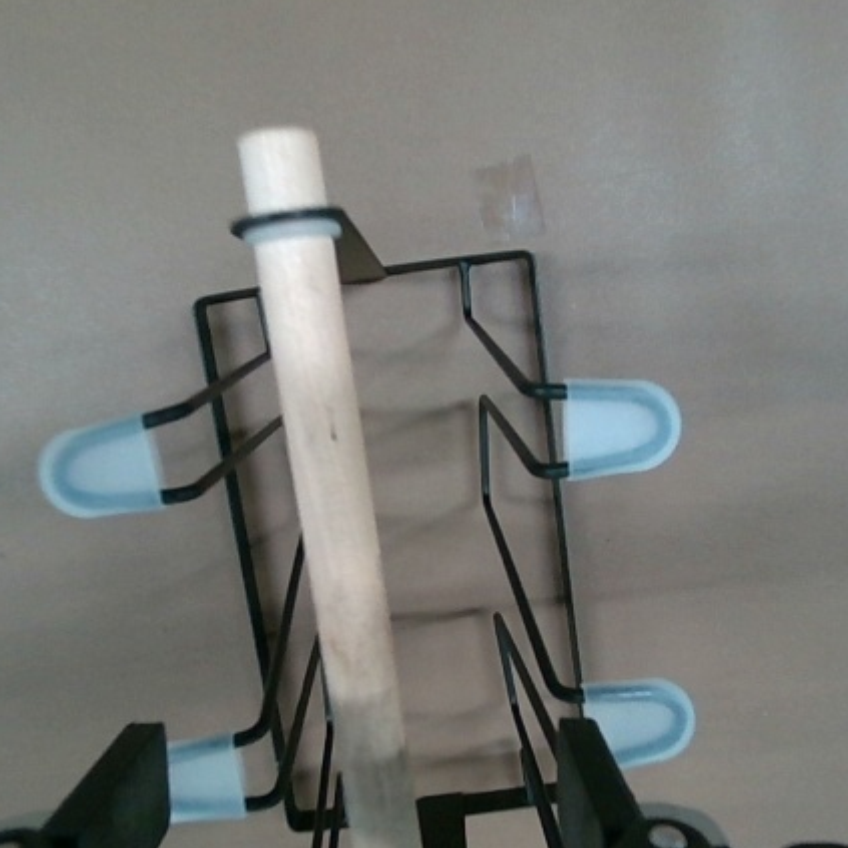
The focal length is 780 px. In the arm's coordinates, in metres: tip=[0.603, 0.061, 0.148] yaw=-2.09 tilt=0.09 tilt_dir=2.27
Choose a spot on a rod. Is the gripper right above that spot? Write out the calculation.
Rod: pixel (337, 546)
Spot straight below the gripper: (364, 745)
Gap right in the image ≈ -0.002 m
Gap up in the image ≈ 0.048 m
Image right, in the arm's axes = (cos(yaw), sin(yaw)) = (cos(-2.09), sin(-2.09)) = (-0.496, -0.868)
Image up, in the arm's axes = (-sin(yaw), cos(yaw)) = (0.868, -0.496)
Move = gap right · image right + gap up · image up = -0.002 · (-0.496, -0.868) + 0.048 · (0.868, -0.496) = (0.043, -0.022) m
Goal = tip + move = (0.603, 0.061) + (0.043, -0.022) = (0.646, 0.039) m
Length of the move = √(0.043² + (-0.022)²) = 0.048 m
Lined up (within 0.02 m)? 0.048 ≥ 0.02, so no
